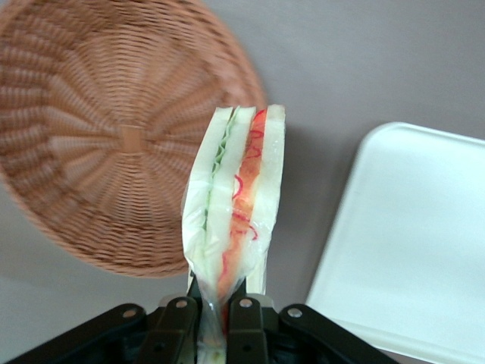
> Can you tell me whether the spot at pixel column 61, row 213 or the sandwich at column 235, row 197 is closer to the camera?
sandwich at column 235, row 197
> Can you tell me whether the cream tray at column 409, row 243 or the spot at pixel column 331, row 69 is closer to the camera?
spot at pixel column 331, row 69
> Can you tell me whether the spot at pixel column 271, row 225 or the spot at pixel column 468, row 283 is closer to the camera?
spot at pixel column 271, row 225
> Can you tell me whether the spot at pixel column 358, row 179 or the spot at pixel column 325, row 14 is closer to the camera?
spot at pixel column 325, row 14
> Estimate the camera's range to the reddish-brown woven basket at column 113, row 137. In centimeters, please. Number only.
32.1
